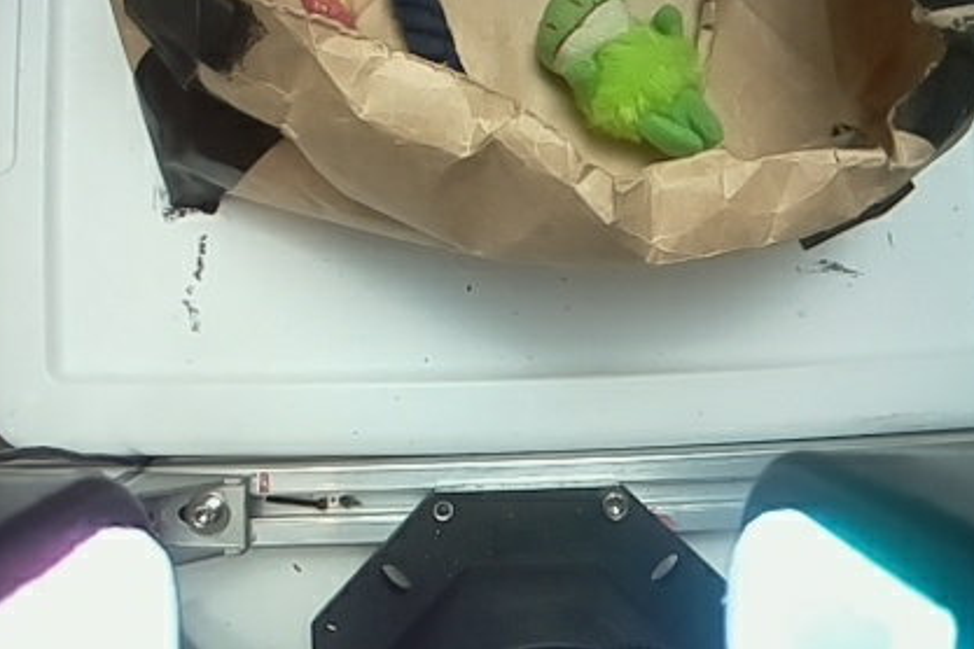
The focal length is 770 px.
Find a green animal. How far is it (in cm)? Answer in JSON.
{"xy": [631, 71], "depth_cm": 27.4}
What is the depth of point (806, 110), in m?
0.293
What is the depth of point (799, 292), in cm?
29.3
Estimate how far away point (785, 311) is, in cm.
29.3
